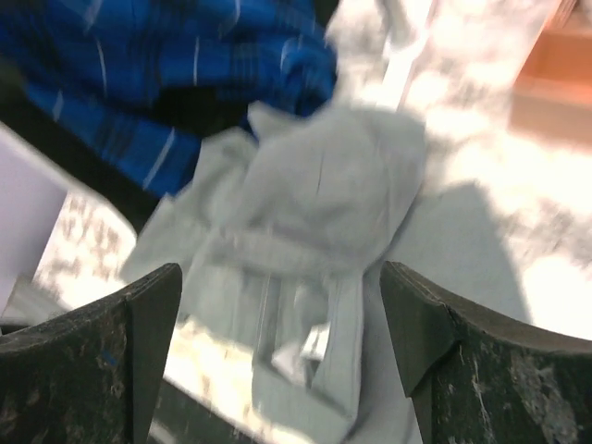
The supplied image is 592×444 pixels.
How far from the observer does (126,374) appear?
0.098 metres

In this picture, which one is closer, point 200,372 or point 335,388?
point 335,388

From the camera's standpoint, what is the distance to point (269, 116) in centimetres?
44.1

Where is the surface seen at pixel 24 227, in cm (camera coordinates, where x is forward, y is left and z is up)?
(73.1, 55.5, -0.7)

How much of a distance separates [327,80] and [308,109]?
0.043m

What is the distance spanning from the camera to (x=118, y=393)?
0.093m

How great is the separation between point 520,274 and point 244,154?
14.10 inches

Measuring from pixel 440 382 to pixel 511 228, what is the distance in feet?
1.085

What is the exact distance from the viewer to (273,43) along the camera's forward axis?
44.3 cm

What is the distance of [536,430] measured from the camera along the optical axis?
0.061m

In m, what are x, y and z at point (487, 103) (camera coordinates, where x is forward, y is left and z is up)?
(0.405, -0.213, 0.135)

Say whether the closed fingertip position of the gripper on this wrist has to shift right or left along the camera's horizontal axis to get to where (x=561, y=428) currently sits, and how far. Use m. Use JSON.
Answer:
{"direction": "right", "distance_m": 0.047}

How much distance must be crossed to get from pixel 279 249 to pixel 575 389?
0.321m

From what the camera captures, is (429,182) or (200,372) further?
(200,372)

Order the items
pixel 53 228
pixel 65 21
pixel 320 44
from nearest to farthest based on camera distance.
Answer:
1. pixel 65 21
2. pixel 320 44
3. pixel 53 228

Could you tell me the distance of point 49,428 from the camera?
0.069 meters

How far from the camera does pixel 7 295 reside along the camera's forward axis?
0.745 m

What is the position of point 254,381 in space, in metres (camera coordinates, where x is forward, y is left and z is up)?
(0.342, 0.041, -0.149)

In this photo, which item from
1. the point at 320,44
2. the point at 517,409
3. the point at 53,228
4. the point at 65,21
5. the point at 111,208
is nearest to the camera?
the point at 517,409

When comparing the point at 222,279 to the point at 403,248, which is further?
the point at 222,279

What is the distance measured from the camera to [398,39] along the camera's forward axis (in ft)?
1.413

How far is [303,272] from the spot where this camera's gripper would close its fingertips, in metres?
0.235

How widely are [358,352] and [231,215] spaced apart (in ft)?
0.669

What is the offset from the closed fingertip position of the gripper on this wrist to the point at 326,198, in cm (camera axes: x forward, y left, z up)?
(24.0, -3.8, 4.5)

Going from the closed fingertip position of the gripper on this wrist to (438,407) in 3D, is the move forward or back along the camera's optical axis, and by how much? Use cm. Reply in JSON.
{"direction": "back", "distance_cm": 5.7}

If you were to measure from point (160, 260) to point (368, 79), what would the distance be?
0.372 metres

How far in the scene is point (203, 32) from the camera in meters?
0.419
